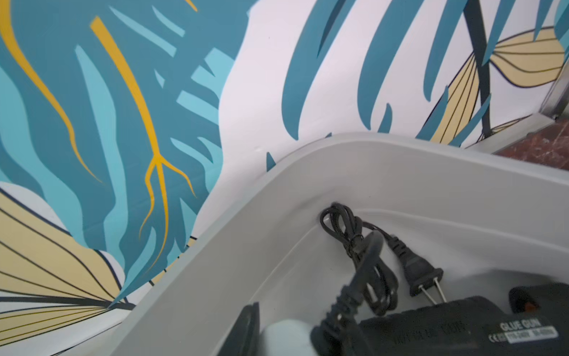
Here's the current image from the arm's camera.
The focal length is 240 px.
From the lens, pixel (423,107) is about 22.5 cm away.
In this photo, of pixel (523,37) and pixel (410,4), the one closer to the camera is pixel (410,4).
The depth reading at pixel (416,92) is 21.1 cm.
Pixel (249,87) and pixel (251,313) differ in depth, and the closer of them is pixel (251,313).
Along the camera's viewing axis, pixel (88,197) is 17.5 cm out.
